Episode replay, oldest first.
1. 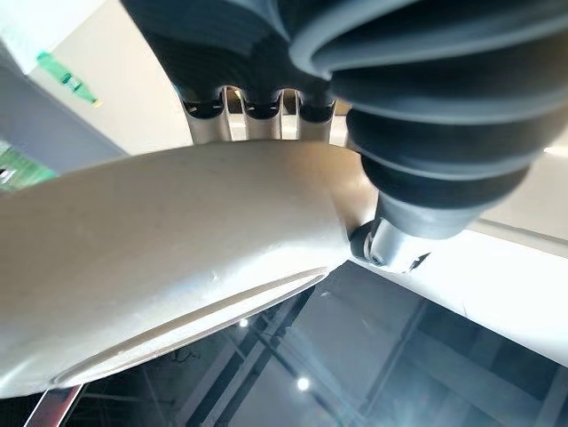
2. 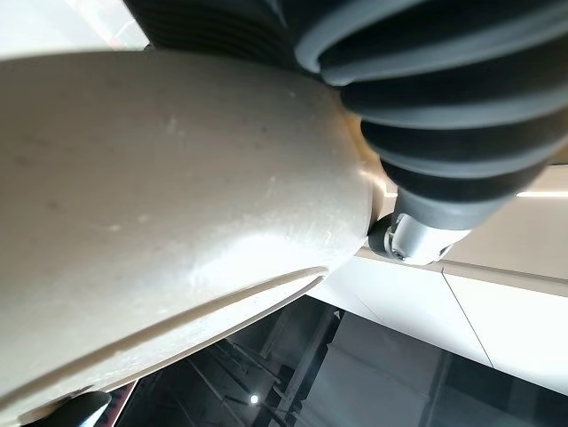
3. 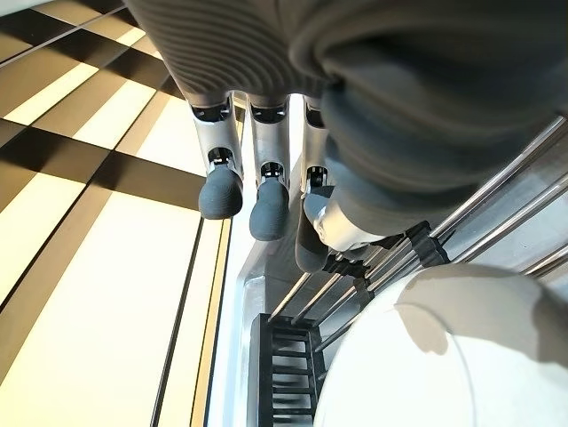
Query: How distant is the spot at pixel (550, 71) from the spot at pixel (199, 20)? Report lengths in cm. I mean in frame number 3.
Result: 7.1
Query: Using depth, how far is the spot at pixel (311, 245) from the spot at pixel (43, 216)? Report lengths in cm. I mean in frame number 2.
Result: 7.5
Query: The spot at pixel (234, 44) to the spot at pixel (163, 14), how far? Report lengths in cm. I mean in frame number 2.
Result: 1.7
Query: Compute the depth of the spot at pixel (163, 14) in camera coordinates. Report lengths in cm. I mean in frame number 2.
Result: 6.6
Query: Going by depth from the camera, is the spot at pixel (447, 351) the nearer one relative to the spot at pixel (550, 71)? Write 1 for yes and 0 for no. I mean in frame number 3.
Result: 0
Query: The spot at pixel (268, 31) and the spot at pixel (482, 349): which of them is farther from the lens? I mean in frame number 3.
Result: spot at pixel (482, 349)
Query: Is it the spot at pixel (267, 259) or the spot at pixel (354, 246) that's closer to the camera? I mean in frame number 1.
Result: spot at pixel (267, 259)
